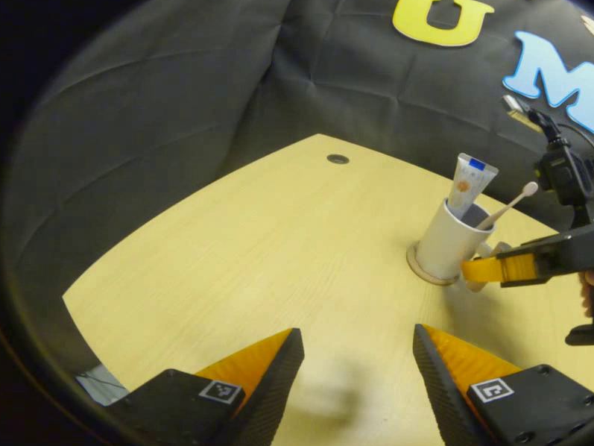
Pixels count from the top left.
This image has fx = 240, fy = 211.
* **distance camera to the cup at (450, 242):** 251 millimetres
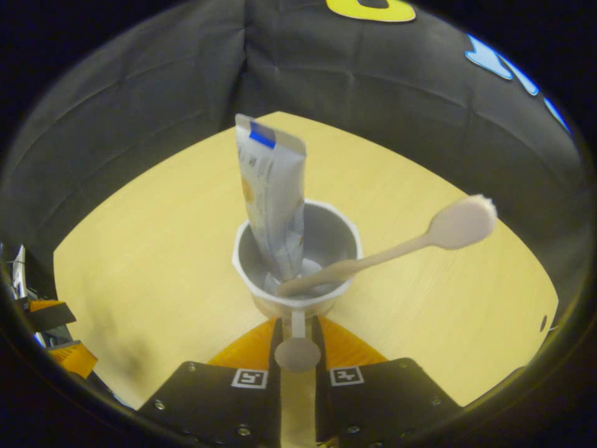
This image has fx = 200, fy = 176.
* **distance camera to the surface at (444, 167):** 389 millimetres
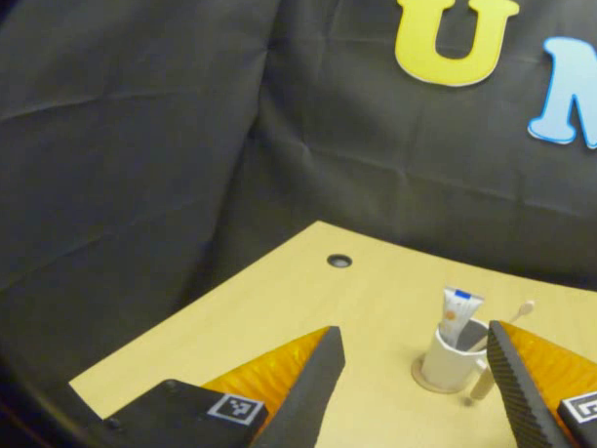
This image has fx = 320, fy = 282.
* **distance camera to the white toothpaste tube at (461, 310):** 333 millimetres
